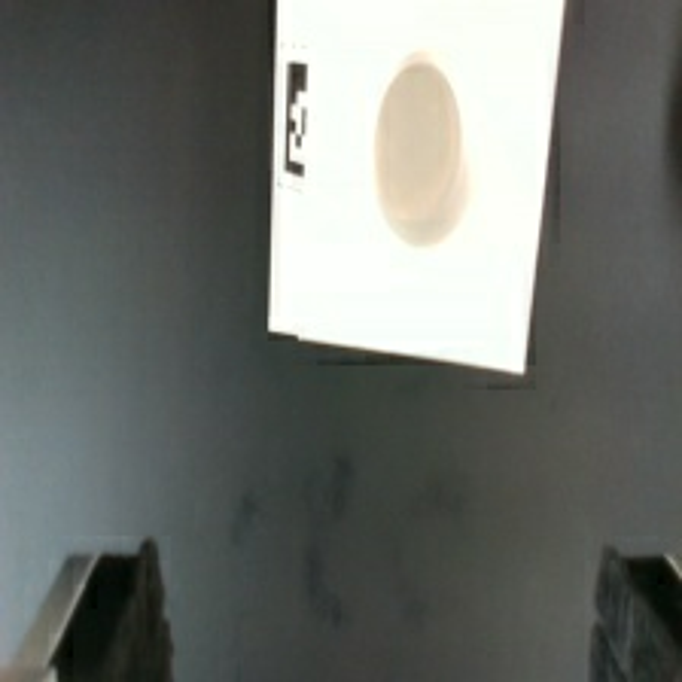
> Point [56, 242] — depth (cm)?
17.7
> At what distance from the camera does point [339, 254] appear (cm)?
17.3
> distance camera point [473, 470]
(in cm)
19.0
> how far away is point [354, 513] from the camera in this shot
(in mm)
193
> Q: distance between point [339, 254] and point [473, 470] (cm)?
7.2
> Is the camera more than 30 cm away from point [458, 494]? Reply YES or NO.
NO
